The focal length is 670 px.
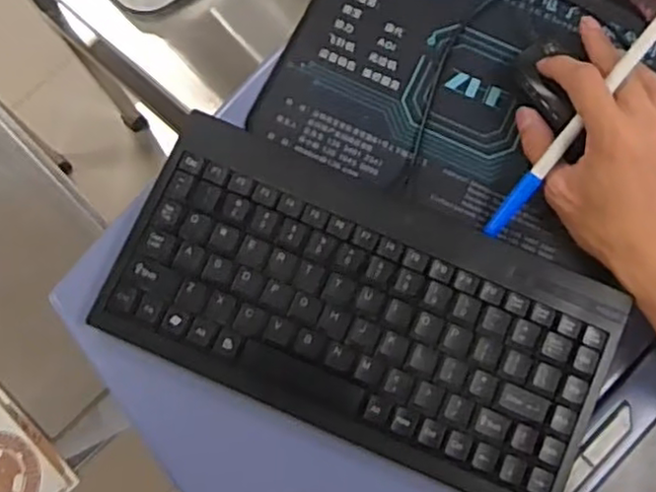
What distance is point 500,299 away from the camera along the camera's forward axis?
398 mm

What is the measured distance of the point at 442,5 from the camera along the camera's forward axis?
1.543 ft

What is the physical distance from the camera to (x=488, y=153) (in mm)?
445

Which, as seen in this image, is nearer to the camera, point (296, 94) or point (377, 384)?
point (377, 384)

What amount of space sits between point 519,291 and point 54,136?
1.269 metres

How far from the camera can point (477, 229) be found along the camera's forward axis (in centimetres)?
42.6

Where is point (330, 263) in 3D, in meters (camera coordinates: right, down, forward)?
(0.002, 0.011, 0.407)

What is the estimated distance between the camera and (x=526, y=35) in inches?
17.93

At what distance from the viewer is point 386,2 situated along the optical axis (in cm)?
47.2

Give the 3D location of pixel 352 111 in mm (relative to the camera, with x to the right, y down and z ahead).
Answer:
(17, -90, 455)

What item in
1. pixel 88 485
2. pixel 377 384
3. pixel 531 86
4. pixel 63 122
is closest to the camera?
pixel 377 384

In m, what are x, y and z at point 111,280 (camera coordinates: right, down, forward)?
(-0.130, 0.021, 0.415)

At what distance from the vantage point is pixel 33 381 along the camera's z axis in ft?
2.290

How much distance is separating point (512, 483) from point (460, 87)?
257 millimetres

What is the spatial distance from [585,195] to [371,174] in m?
0.135

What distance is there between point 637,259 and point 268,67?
27.2 centimetres

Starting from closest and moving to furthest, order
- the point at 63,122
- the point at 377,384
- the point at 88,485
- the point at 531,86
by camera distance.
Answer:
the point at 377,384 → the point at 531,86 → the point at 88,485 → the point at 63,122

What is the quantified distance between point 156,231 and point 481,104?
8.98 inches

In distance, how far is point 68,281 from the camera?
1.410 feet

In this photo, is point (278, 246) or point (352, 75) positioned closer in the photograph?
point (278, 246)

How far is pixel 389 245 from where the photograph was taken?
0.406 meters

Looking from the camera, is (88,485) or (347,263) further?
(88,485)

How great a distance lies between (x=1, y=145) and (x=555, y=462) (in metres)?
0.651
